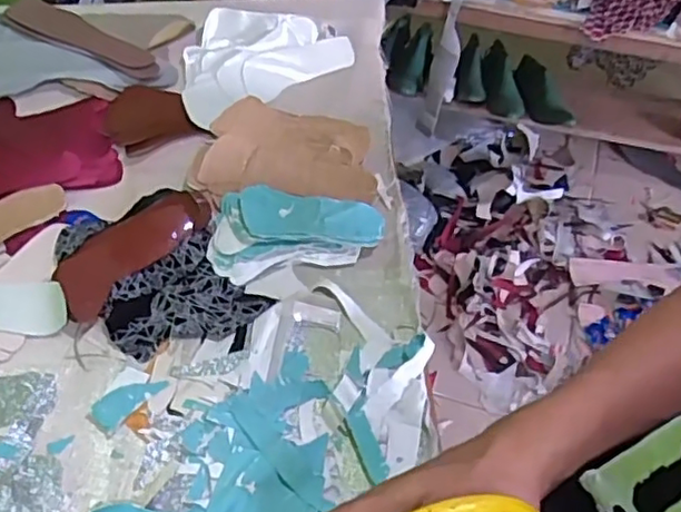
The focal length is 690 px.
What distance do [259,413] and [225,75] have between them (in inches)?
18.84

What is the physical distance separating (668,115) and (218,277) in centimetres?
131.0

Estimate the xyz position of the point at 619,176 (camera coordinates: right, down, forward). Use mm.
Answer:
(746, -214, 1898)

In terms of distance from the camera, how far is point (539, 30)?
130.1 cm

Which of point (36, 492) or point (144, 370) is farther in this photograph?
point (144, 370)

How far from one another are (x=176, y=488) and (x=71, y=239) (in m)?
0.308

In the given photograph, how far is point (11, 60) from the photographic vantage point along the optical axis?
90.5 cm

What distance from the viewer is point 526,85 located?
1.640 metres

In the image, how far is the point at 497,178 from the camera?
176.5 centimetres

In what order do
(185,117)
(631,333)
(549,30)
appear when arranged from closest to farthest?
(631,333), (185,117), (549,30)

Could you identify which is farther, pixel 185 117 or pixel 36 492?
pixel 185 117

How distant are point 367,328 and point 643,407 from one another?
0.419 metres

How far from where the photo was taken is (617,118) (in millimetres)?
1652

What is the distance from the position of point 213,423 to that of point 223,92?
0.464m

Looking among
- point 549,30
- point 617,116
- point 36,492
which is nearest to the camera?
point 36,492

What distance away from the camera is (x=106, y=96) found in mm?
919

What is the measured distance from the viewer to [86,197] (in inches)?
33.18

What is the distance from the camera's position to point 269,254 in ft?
2.619

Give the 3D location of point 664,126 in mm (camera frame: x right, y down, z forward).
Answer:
(753, -302, 1650)

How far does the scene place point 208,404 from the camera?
2.343 ft

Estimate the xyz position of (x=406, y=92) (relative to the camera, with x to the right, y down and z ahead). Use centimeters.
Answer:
(15.5, -38.5, 163.5)

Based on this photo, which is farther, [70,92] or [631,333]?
[70,92]

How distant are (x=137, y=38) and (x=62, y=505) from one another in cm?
63.7
